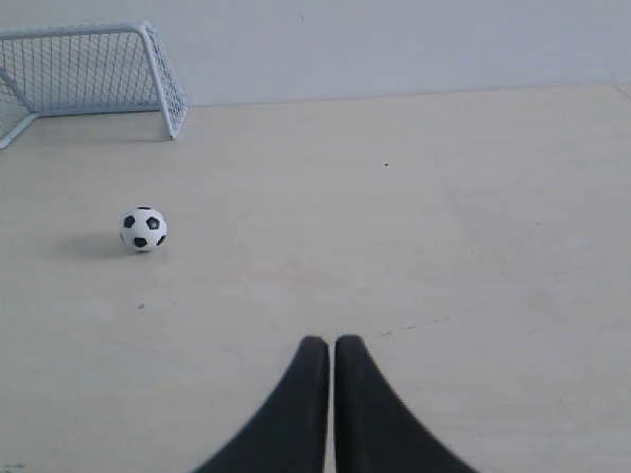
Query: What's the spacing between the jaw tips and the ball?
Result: 33.1cm.
